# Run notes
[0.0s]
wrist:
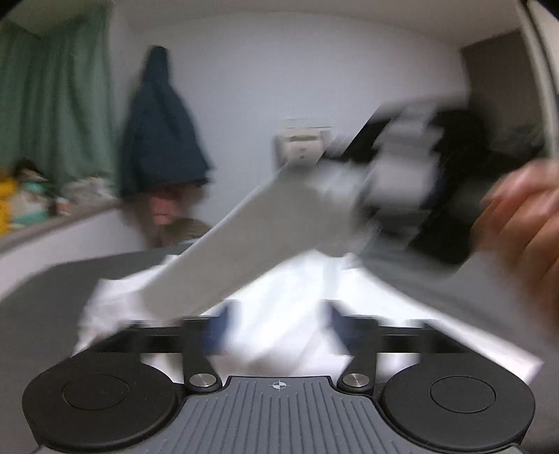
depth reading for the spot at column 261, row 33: 1.48 metres
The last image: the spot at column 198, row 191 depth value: 1.78 metres
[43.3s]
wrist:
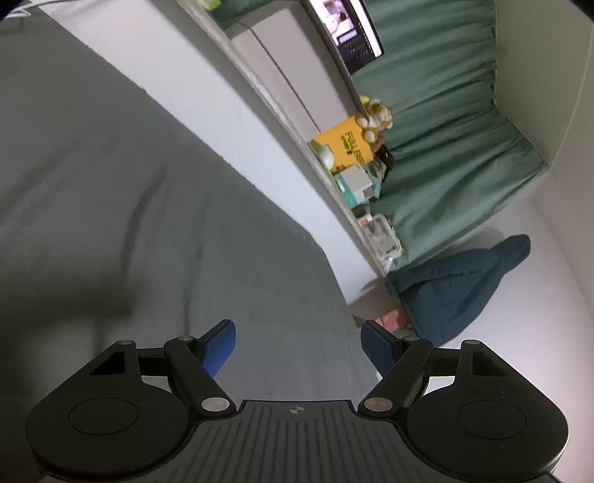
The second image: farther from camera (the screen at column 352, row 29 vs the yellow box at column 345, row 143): the yellow box
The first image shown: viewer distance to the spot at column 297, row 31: 1.51 metres
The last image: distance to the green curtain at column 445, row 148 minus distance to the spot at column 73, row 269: 1.39 metres
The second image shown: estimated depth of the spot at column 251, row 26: 0.35 metres
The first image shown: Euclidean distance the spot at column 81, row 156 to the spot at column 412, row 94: 2.54 metres
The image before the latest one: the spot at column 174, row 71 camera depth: 1.45 metres
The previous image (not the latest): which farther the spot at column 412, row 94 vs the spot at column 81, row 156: the spot at column 412, row 94
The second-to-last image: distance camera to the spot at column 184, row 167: 1.38 metres
